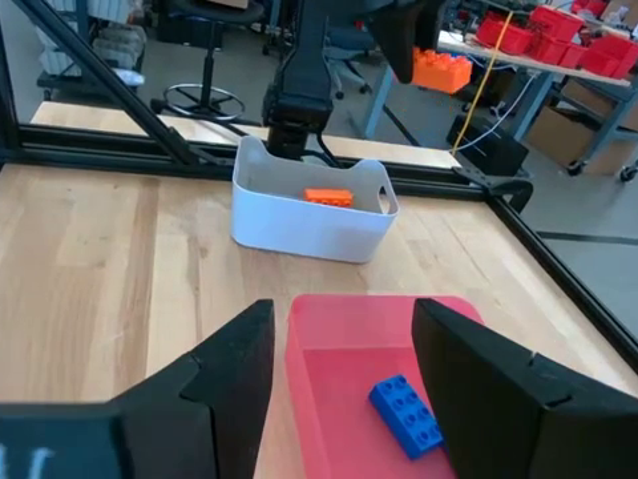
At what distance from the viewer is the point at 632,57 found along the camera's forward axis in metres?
2.648

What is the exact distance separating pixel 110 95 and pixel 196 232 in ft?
0.611

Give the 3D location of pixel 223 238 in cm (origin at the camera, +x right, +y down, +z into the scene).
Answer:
(-11.2, -0.1, 50.2)

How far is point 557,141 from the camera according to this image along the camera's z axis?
3499mm

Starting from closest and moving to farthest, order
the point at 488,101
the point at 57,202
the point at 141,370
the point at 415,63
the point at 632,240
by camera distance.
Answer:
the point at 141,370
the point at 415,63
the point at 57,202
the point at 632,240
the point at 488,101

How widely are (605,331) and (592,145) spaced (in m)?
3.320

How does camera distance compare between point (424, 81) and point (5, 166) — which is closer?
point (424, 81)

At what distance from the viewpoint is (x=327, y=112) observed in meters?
0.556

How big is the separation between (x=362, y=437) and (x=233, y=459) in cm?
31.4

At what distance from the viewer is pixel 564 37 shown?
246.7cm

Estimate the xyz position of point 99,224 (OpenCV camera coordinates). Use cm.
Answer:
(-24.5, -1.7, 46.9)

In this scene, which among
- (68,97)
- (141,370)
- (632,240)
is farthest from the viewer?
(632,240)

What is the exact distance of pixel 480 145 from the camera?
10.073 feet

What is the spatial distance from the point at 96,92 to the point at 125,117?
2064 mm

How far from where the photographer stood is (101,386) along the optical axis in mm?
327

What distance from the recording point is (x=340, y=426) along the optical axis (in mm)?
353

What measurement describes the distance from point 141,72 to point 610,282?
3.089m

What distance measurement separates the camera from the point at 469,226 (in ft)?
2.184

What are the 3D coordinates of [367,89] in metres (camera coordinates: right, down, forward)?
(0.406, -1.265, 3.667)

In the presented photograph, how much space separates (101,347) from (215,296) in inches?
4.55

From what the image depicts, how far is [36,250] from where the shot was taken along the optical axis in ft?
1.365

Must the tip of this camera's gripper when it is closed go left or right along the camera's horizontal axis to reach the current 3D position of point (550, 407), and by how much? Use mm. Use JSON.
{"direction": "right", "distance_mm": 24}

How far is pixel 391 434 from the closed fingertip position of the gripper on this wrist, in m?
0.292

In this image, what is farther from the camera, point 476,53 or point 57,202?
point 476,53

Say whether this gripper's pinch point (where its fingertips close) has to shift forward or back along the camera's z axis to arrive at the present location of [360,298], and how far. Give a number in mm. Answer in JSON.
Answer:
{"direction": "forward", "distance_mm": 275}

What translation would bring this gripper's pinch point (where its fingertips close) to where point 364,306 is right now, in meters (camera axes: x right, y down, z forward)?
(0.035, 0.041, 0.281)
